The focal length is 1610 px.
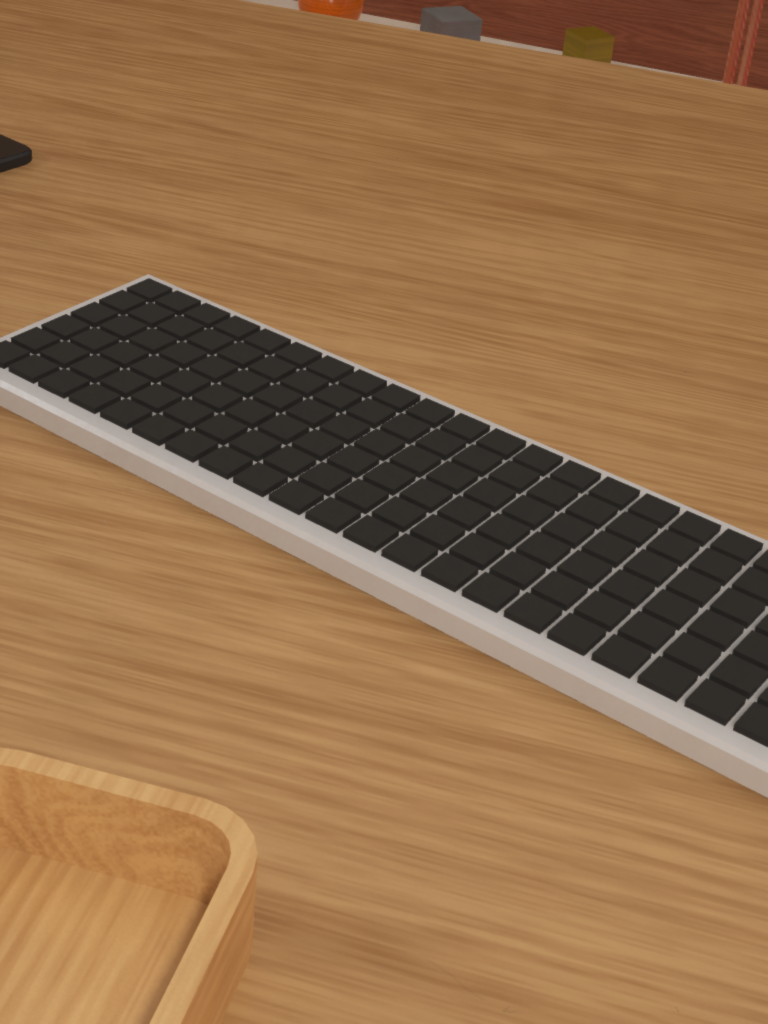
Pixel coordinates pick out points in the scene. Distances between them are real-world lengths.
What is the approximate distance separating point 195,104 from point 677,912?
2.378 ft

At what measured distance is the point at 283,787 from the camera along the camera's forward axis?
53.3 centimetres

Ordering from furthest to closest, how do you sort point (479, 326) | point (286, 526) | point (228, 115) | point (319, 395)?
point (228, 115) → point (479, 326) → point (319, 395) → point (286, 526)

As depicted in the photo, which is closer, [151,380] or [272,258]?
[151,380]

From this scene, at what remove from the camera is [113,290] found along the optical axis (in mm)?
798

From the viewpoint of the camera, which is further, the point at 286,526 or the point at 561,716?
the point at 286,526

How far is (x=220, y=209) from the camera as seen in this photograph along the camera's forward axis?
92.7cm

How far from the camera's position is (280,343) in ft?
2.491

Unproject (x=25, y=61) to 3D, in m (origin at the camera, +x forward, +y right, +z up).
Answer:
(1.111, -0.248, 0.312)

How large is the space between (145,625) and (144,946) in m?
0.157

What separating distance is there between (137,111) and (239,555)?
1.652ft

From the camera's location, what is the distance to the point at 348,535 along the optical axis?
0.632 meters

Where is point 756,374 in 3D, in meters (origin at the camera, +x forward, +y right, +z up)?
(0.811, 0.188, 0.069)

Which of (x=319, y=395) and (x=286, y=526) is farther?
(x=319, y=395)

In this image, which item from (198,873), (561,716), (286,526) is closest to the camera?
(198,873)

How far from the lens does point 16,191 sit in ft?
3.031

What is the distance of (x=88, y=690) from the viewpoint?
1.857 ft

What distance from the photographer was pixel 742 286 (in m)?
0.899

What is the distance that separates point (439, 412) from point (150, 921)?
307mm

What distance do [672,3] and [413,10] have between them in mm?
570

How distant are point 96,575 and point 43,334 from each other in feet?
0.560

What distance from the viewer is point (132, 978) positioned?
18.06 inches

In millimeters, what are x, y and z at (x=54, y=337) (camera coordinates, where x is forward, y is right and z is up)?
(745, -153, 81)
